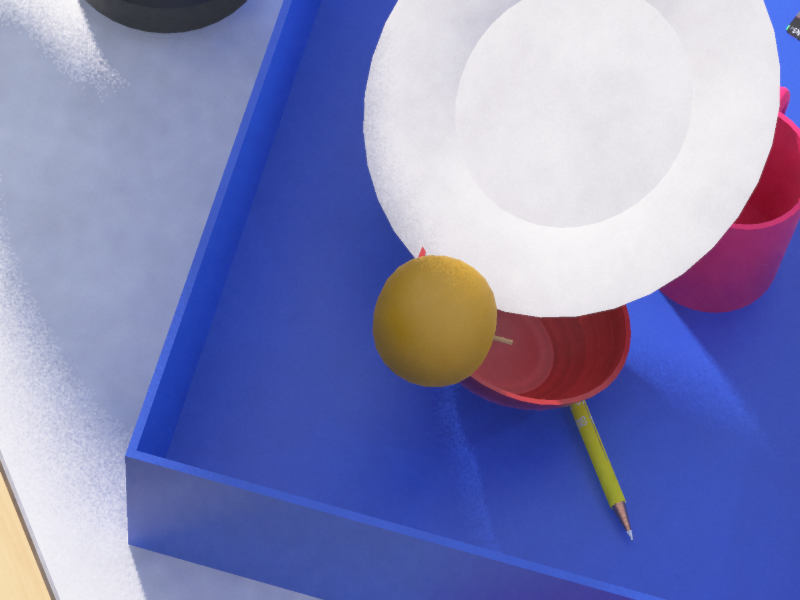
**Question:** So how far away from us is the plate at x=570, y=139 in this picture? [feet] Round it.
**Answer:** 5

**Question:** depth of the point at x=621, y=433
[feet] Round it.
**Answer:** 5

**Question:** Quick one: depth of the point at x=383, y=263? [feet] Round it.
**Answer:** 5

**Question:** what depth is the point at x=404, y=546 at
[feet] Round it.
**Answer:** 5

**Question:** How far does the point at x=725, y=349 lie from the point of view of this shot? [feet] Round it.
**Answer:** 5

**Question:** distance camera the point at x=779, y=343
[feet] Round it.
**Answer:** 5

**Question:** Say the depth of the point at x=240, y=467. [feet] Round it.
**Answer:** 5

**Question:** How far into the scene is the point at x=714, y=327, counting from the camera? [feet] Round it.
**Answer:** 5

